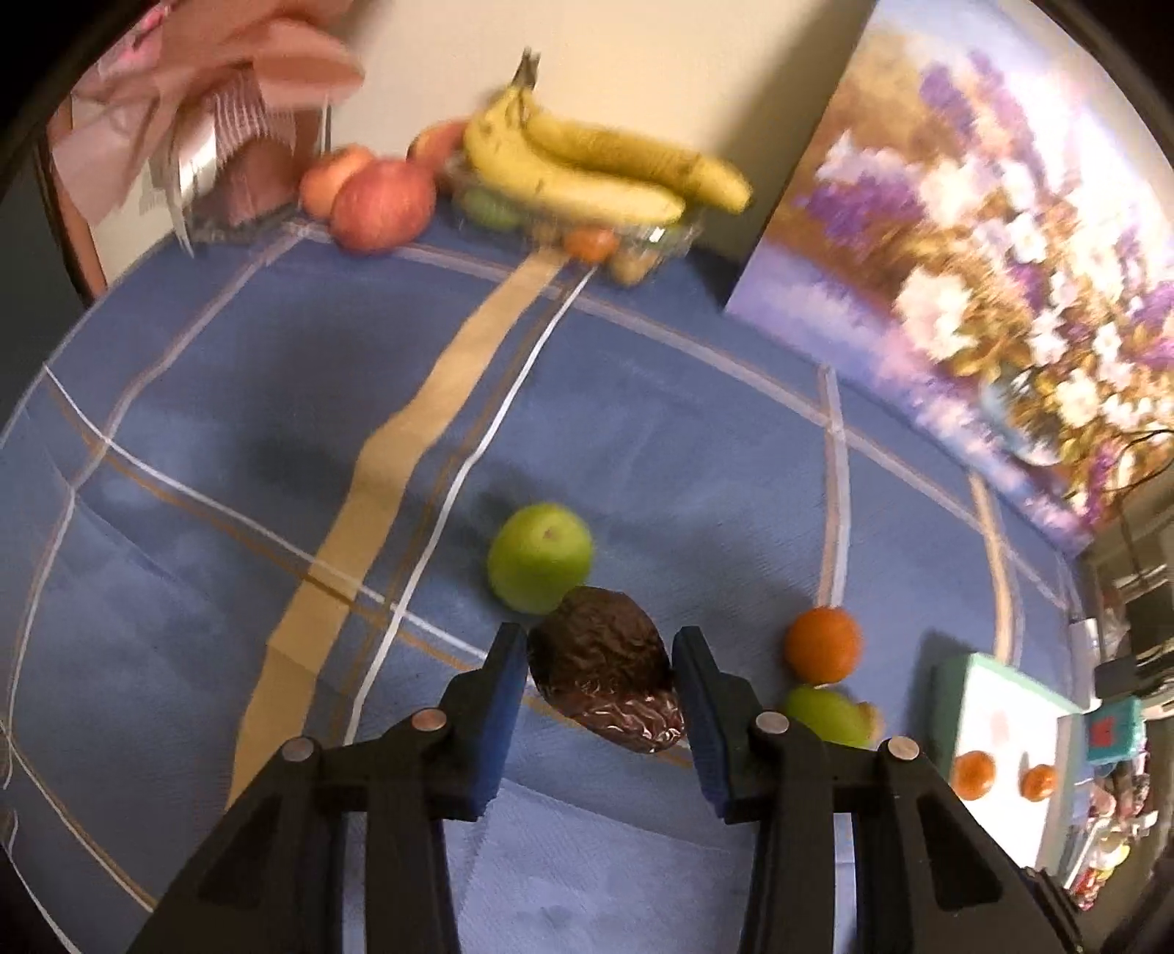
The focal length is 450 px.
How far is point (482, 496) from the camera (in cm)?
19.4
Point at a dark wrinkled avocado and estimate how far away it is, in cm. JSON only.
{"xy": [601, 667], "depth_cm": 10.8}
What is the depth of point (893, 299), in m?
0.252
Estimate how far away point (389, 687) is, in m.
0.151
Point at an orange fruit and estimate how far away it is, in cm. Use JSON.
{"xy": [821, 643], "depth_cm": 17.7}
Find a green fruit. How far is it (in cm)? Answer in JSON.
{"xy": [540, 555], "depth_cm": 14.6}
